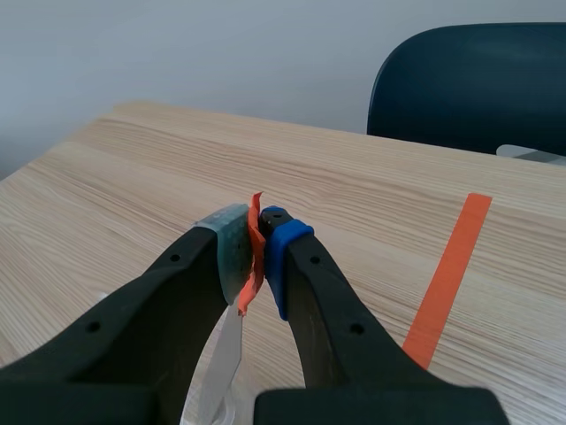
- What depth would a depth sensor at the camera report for the spot at (197, 277) (cm)? Round it. Reply in plain English.
- 9 cm or so.
- depth of the spot at (298, 76)
In cm, please. Round it. Reply in plain English.
- 92 cm from the camera.
- Need depth of the spot at (197, 145) from the camera. In cm, please. Round it. Reply in plain English.
- Looks like 51 cm.
- Which of these two is further from the camera: the spot at (156, 328), the spot at (444, 62)? Reply in plain English.
- The spot at (444, 62) is the farther one.
